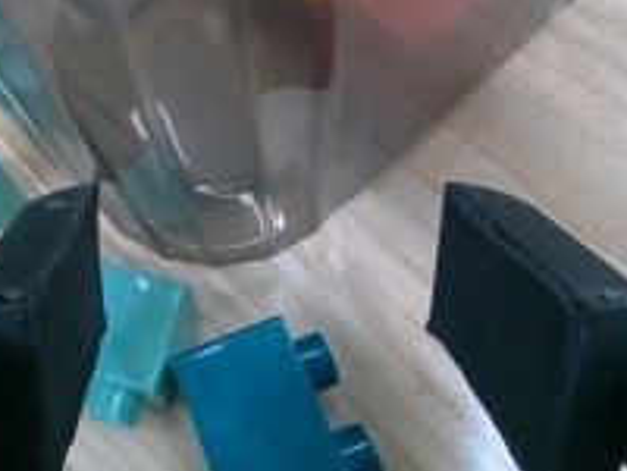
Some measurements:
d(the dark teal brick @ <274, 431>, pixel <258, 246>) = 3.7 centimetres
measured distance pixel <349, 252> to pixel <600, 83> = 6.5 centimetres
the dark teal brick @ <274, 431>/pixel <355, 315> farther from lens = pixel <355, 315>
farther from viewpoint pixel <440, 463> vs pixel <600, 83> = pixel <600, 83>
